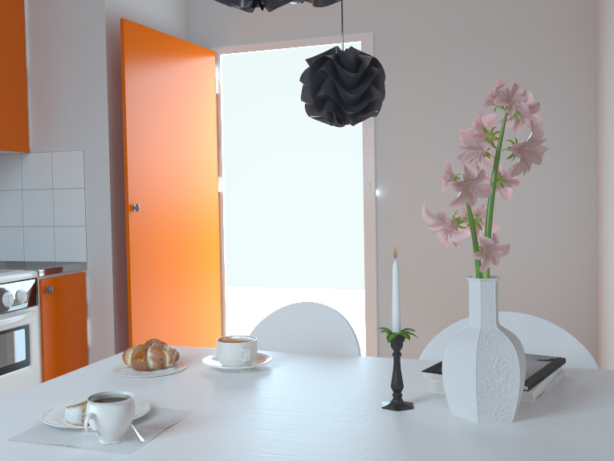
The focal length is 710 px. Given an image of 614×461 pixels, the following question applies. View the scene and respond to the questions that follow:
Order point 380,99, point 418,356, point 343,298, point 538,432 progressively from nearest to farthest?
point 538,432
point 380,99
point 418,356
point 343,298

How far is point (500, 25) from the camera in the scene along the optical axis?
373cm

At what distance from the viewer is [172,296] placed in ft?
12.2

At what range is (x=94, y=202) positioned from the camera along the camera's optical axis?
3.45m

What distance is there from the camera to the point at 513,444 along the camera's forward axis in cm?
110

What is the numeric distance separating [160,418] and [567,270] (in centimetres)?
292

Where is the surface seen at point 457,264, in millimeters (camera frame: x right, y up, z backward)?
(808, -183, -3850)

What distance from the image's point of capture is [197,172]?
156 inches

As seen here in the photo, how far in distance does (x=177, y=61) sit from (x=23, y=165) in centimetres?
97

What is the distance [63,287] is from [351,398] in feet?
7.52

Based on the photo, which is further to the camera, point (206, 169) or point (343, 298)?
point (343, 298)

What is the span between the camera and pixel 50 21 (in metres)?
3.47

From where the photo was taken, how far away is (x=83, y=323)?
3.45 m

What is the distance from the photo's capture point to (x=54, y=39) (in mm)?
3471

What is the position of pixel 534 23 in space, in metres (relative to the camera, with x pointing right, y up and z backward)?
(1.16, 1.06, -3.68)

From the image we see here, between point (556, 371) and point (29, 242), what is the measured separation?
285 cm

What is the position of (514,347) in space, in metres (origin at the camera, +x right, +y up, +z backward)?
(0.34, -0.19, -1.20)

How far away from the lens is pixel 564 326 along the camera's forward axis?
12.2 feet

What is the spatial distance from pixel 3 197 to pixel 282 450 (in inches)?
118

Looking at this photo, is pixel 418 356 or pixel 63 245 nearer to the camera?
pixel 63 245

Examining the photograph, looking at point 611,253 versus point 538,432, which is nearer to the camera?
point 538,432

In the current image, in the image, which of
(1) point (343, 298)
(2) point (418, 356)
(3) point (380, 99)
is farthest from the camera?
(1) point (343, 298)

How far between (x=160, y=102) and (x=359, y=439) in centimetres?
282
